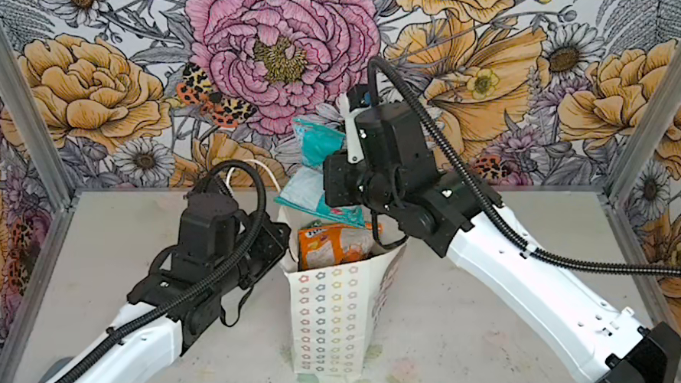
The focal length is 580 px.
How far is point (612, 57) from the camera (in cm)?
104.1
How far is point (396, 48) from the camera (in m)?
1.02
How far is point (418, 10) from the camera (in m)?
0.97
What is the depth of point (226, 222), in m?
0.64
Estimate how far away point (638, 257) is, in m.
1.19
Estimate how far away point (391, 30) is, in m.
1.00
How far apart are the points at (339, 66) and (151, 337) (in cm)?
67.1
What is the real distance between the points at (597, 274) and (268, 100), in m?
0.74
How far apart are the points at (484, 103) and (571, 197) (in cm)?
30.5
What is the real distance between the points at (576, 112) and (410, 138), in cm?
68.7
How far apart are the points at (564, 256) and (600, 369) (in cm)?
10.2
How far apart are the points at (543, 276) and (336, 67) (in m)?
0.65
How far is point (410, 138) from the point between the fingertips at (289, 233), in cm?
29.4
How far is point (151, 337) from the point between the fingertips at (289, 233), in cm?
32.6
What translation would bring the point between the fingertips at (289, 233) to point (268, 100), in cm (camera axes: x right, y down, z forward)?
-5.4, -25.7, 26.4
